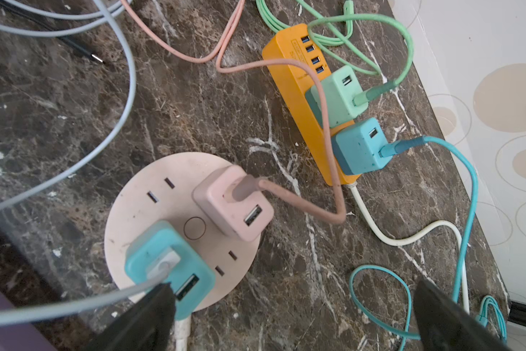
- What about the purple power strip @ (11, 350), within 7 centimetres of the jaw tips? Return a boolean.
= False
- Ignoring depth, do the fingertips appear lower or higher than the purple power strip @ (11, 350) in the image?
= Higher
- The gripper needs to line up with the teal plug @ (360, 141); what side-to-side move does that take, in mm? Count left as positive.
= -60
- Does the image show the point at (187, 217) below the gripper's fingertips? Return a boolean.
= False
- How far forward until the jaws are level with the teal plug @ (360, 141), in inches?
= 5.1
